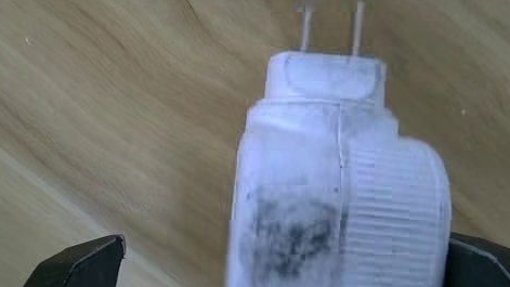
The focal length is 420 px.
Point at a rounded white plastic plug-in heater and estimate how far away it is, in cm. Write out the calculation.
Location: (327, 257)
Endpoints: (235, 175), (449, 192)
Apparent span = √((449 − 235)² + (192 − 175)²) = 215 px
Actual span ≈ 4.6 cm
Depth = focal length × actual span ÷ apparent span = 420 × 4.6 ÷ 215 = 9.0 cm
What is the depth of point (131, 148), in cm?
13.6
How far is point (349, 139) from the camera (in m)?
0.092
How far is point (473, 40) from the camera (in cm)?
12.6
